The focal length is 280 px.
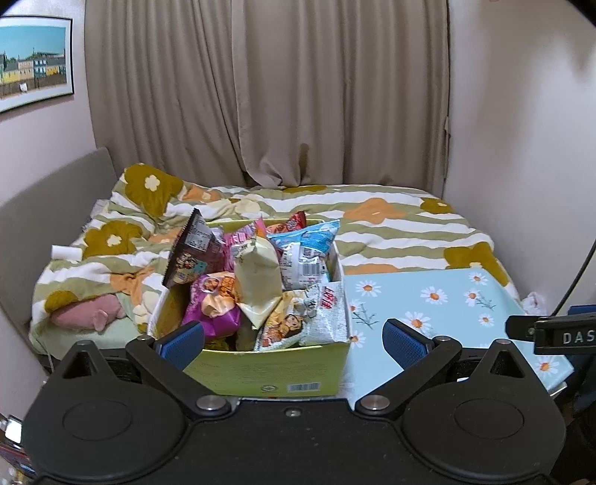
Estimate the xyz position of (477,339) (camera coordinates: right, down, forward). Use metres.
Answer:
(0.347, 0.152, 0.420)

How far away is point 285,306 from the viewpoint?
0.336 m

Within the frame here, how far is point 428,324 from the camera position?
0.466 m

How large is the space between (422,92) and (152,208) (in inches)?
63.25

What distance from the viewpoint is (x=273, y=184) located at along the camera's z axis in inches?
56.97

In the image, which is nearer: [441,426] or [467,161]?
[441,426]

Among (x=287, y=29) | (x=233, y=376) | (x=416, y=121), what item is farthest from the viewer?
(x=416, y=121)

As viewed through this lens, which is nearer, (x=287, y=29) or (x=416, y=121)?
(x=287, y=29)

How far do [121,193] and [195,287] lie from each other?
1.113 meters

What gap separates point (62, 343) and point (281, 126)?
4.788 ft

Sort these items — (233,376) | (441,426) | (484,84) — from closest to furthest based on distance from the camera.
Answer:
1. (441,426)
2. (233,376)
3. (484,84)

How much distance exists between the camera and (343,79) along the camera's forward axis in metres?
1.303

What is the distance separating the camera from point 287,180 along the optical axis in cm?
155.5

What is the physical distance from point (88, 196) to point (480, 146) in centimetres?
208.8

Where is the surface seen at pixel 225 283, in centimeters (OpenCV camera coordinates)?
(-9.3, 3.5, 37.5)

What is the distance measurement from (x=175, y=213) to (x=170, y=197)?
0.096 m

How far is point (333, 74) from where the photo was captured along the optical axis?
4.123 feet

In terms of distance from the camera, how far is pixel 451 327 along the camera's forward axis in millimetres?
454

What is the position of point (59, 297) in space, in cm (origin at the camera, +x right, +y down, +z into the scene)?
(-75.8, 12.7, 65.5)

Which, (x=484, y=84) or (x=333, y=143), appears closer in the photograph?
(x=484, y=84)

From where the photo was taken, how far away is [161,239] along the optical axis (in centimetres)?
111.7

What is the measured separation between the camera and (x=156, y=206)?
1.186 meters

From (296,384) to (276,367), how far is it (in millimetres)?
48
